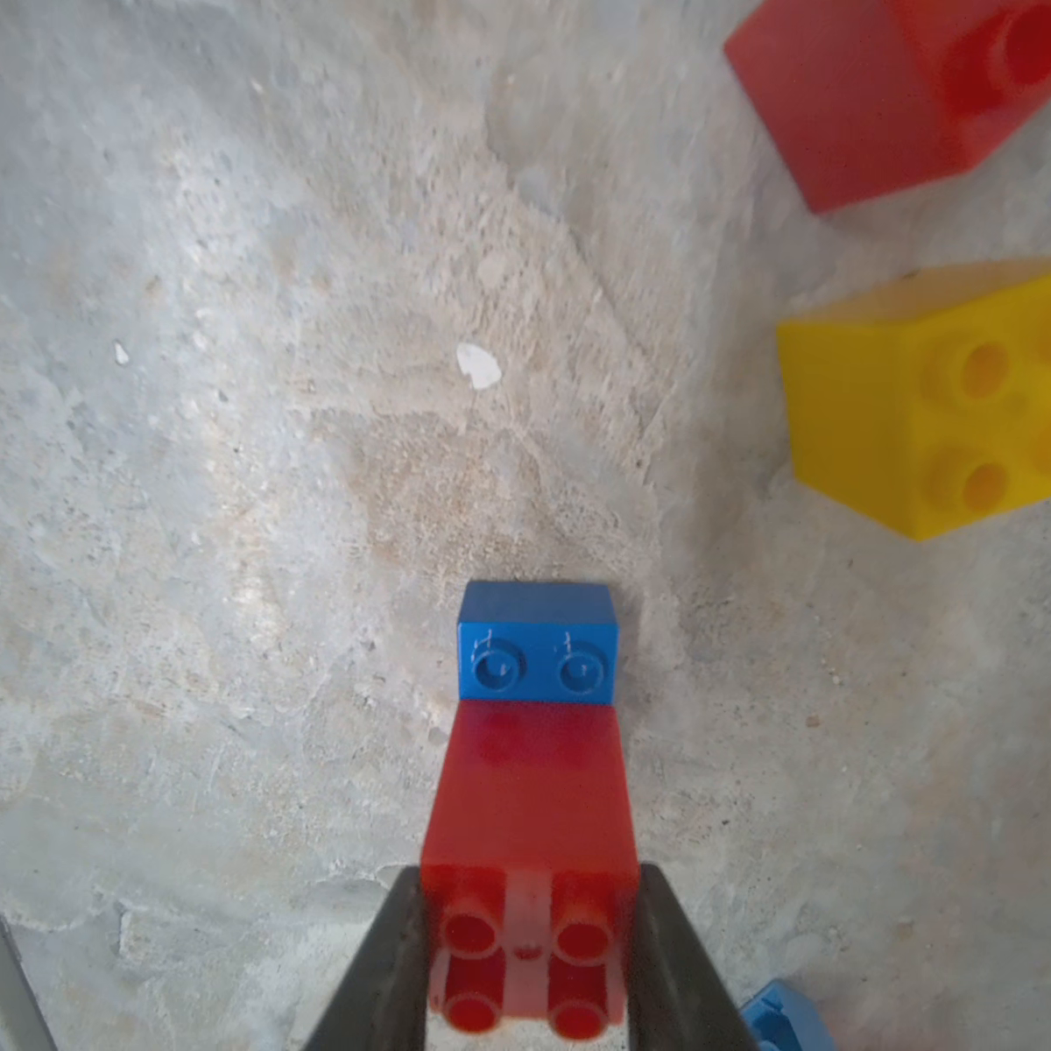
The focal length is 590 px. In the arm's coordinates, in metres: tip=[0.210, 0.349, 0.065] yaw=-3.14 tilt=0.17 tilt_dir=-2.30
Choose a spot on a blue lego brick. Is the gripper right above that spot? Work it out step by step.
Blue lego brick: at (537, 632)
Going straight down, the gripper lands at: (531, 889)
Offset right in the picture ≈ 0.004 m
Offset up in the picture ≈ 0.027 m
Picture right, in the arm's axes = (cos(yaw), sin(yaw)) = (cos(-3.14), sin(-3.14)) = (-1.000, -0.002)
Picture up, in the arm's axes = (-sin(yaw), cos(yaw)) = (0.002, -1.000)
Move = offset right · picture right + offset up · picture up = 0.004 · (-1.000, -0.002) + 0.027 · (0.002, -1.000) = (-0.004, -0.027) m
Goal = tip + move = (0.210, 0.349) + (-0.004, -0.027) = (0.206, 0.322) m
Length of the move = √((-0.004)² + (-0.027)²) = 0.027 m
Lined up (within 0.02 m)? 0.027 ≥ 0.02, so no
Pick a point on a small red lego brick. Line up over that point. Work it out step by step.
Small red lego brick: at (893, 89)
Going straight down, the gripper lands at: (531, 889)
Offset right in the picture ≈ 0.049 m
Offset up in the picture ≈ 0.108 m
Picture right, in the arm's axes = (cos(yaw), sin(yaw)) = (cos(-3.14), sin(-3.14)) = (-1.000, -0.002)
Picture up, in the arm's axes = (-sin(yaw), cos(yaw)) = (0.002, -1.000)
Move = offset right · picture right + offset up · picture up = 0.049 · (-1.000, -0.002) + 0.108 · (0.002, -1.000) = (-0.049, -0.108) m
Goal = tip + move = (0.210, 0.349) + (-0.049, -0.108) = (0.161, 0.241) m
Length of the move = √((-0.049)² + (-0.108)²) = 0.119 m
Lined up before the move (within 0.02 m)? 0.119 ≥ 0.02, so no
